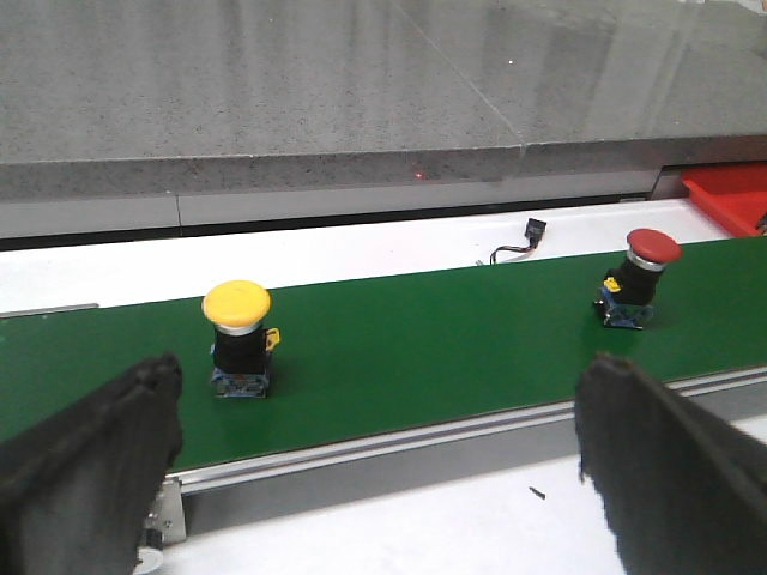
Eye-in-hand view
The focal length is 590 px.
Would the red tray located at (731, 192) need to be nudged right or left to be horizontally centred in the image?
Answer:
left
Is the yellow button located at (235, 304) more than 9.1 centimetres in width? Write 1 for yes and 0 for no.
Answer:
0
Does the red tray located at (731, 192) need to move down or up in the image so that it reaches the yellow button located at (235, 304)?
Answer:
down
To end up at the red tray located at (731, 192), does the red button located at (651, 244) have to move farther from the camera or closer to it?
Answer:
farther
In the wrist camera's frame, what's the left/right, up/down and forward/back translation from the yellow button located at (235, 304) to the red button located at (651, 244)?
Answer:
right by 28.8 centimetres; up by 3.8 centimetres; forward by 9.4 centimetres
